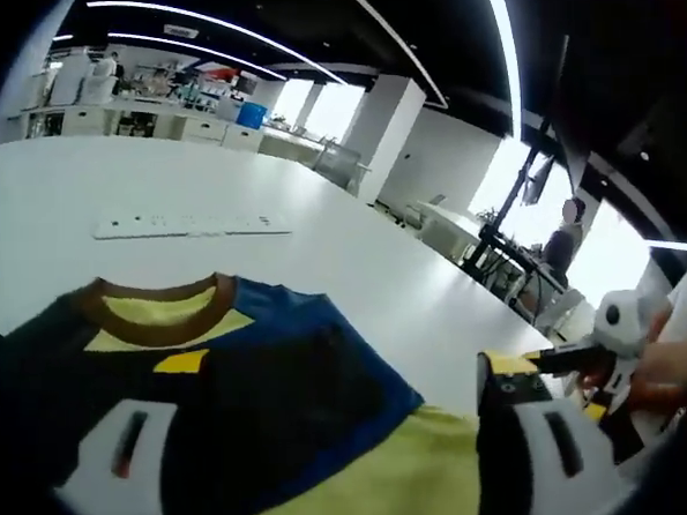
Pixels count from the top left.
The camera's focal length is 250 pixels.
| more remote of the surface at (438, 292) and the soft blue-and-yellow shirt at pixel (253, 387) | surface at (438, 292) |
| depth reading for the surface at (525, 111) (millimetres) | 2509 |
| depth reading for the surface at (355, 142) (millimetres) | 4177 |
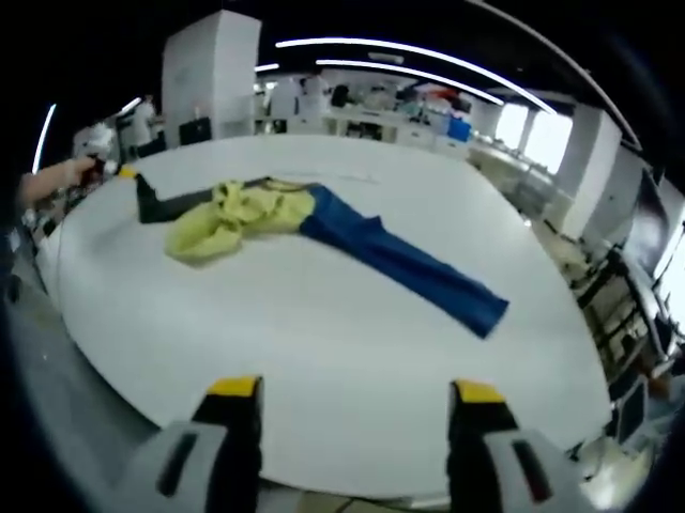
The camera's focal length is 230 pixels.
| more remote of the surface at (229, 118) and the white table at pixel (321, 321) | surface at (229, 118) |
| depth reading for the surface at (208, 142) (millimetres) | 943 |
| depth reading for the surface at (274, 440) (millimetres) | 140 |
